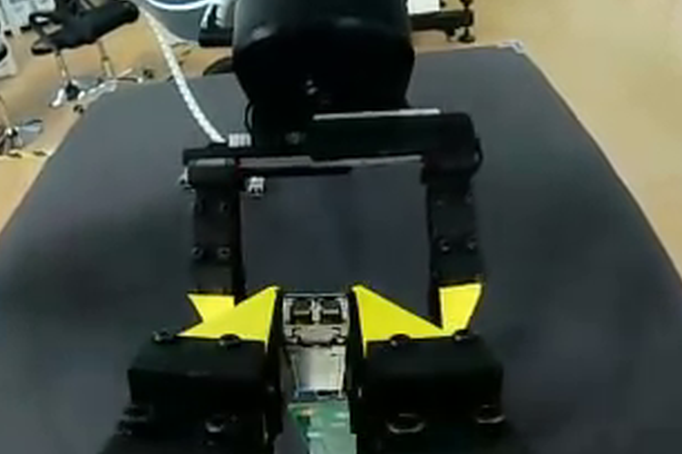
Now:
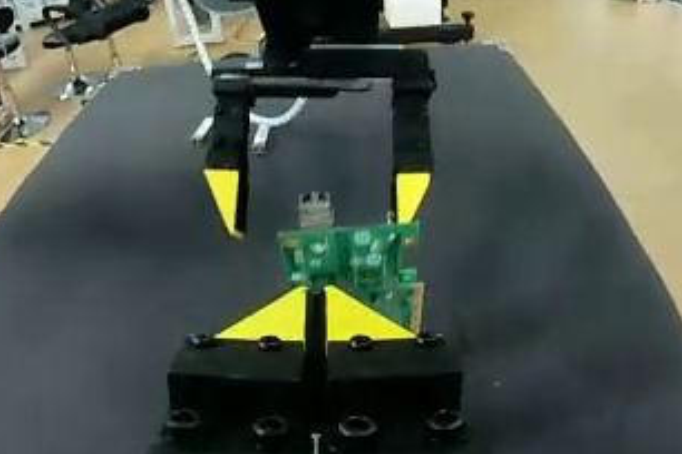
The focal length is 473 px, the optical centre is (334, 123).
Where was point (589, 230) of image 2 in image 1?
[636, 281]
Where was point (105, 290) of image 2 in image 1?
[97, 373]
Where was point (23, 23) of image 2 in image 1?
[12, 28]
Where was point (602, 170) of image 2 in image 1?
[613, 159]
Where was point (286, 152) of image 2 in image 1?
[289, 192]
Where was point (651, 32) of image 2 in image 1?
[652, 10]
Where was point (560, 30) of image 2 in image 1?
[561, 11]
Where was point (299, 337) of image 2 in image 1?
on the gripper
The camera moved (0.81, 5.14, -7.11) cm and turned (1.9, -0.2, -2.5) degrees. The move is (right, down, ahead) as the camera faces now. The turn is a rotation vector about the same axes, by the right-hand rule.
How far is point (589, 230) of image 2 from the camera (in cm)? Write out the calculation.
Match in image 1: (636, 281)
Lens distortion: too large to triangulate
Depth ≈ 37.3 cm
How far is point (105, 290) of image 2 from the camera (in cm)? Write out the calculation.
Match in image 1: (97, 373)
Lens distortion: too large to triangulate
Depth ≈ 36.6 cm
